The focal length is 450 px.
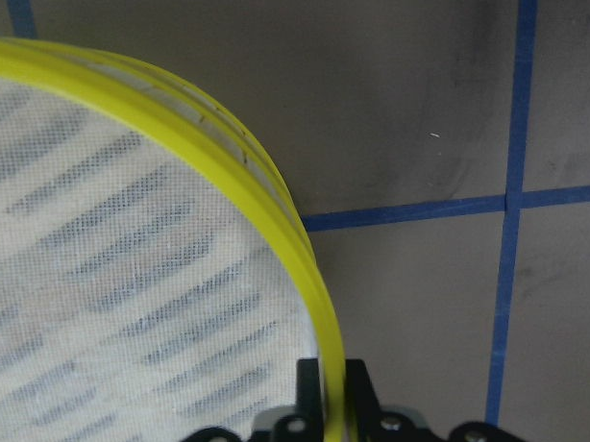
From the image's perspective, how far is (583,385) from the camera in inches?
12.00

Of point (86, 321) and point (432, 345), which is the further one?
point (432, 345)

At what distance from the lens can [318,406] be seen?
124 millimetres

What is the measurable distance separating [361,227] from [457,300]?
8.0 centimetres

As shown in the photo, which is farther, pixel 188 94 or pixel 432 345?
pixel 432 345

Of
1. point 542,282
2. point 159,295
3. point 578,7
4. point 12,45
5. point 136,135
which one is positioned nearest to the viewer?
point 12,45

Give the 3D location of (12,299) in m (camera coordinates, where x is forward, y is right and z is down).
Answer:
(0.155, -0.098, 0.027)

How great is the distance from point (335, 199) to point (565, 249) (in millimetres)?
146

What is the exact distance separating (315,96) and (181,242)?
0.373 feet

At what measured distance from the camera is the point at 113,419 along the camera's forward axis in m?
0.172

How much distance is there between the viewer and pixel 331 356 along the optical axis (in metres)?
0.134

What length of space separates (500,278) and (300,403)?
0.623ft

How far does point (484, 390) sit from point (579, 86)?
0.645 feet

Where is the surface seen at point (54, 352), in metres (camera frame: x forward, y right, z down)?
(0.162, -0.088, 0.048)

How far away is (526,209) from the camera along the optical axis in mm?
258

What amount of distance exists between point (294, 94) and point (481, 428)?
0.170 m

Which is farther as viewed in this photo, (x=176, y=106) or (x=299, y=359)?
(x=299, y=359)

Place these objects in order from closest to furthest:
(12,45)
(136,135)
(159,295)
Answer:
1. (12,45)
2. (136,135)
3. (159,295)

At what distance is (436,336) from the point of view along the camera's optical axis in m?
0.280

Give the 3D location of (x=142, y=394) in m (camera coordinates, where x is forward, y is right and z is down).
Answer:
(0.170, -0.058, 0.066)

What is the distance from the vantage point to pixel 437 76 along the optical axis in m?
0.229

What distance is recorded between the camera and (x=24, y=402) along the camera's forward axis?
16.7cm

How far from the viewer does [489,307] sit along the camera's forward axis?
0.277 meters
